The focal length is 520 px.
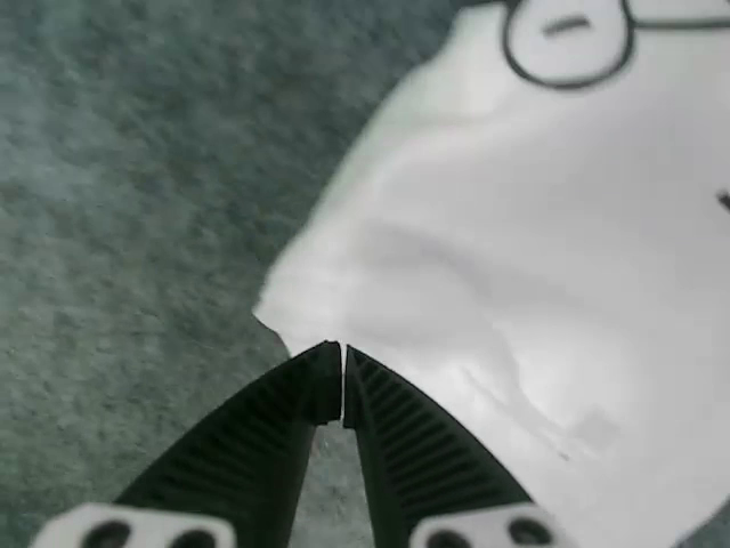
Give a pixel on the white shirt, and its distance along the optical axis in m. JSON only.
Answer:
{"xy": [513, 228], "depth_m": 0.154}

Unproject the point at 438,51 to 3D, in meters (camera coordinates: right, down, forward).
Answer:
(0.022, -0.062, 0.147)

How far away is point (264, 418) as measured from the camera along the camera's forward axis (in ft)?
0.334

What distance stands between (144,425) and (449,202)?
0.460 feet

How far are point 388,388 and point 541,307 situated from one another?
7.0 centimetres

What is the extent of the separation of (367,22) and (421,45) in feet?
0.053

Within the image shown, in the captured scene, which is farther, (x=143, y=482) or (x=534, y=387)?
(x=534, y=387)

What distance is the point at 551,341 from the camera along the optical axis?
164mm

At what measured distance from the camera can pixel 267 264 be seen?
6.72 inches

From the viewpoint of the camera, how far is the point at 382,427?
0.333ft

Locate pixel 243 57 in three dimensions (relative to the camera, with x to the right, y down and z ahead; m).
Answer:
(-0.034, -0.060, 0.148)

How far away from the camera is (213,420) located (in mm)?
99

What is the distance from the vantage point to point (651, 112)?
0.151 meters

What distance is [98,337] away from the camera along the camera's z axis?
182 millimetres

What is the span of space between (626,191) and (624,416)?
74mm

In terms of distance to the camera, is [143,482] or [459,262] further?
[459,262]

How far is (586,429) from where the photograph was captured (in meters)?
0.173
